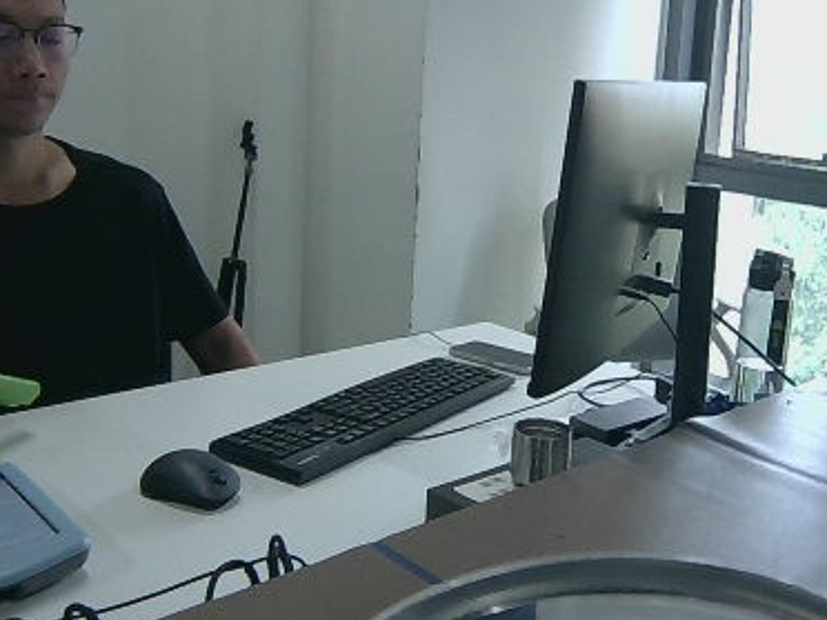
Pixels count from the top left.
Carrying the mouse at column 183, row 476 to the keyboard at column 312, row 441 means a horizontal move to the right in the frame.
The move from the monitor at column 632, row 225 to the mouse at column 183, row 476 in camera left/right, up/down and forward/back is 46.6 cm to the left, 25.8 cm down and 13.3 cm back.
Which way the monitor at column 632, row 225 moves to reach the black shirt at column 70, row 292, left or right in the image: left.
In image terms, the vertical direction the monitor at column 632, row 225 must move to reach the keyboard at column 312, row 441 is down.
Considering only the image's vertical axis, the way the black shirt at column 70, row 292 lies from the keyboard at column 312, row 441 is up.
